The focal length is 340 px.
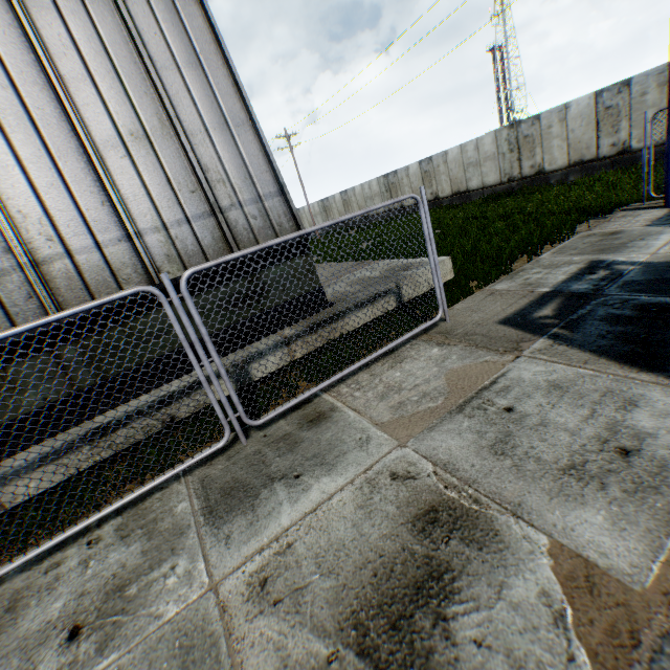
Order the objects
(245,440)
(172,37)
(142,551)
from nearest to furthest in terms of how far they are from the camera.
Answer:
(142,551), (245,440), (172,37)

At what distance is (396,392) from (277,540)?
2166 mm

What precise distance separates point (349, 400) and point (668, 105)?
31.8ft

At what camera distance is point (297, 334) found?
6.17 m

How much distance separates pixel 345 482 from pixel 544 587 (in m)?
1.62

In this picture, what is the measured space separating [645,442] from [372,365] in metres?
3.12

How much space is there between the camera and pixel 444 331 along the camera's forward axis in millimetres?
5445

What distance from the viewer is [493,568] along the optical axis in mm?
2096

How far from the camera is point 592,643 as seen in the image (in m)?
1.67

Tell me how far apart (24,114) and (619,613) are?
27.4ft

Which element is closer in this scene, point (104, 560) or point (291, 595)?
point (291, 595)

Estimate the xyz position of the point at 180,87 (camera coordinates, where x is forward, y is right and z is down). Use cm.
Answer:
(595, -274, -439)

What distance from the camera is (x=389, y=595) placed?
84.0 inches

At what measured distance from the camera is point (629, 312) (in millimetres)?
4320

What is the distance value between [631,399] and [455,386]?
1562 mm

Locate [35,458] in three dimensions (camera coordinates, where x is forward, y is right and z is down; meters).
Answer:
(4.48, -4.01, 1.64)

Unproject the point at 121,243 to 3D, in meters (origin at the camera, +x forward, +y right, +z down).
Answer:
(5.44, -3.46, -1.49)

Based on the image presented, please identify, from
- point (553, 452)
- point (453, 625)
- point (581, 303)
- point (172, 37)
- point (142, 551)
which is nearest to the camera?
point (453, 625)

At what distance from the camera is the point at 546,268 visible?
6.69m

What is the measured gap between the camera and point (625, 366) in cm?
342

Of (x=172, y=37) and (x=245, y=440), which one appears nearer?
(x=245, y=440)

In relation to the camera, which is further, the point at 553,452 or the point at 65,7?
the point at 65,7

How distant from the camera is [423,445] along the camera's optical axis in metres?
3.25
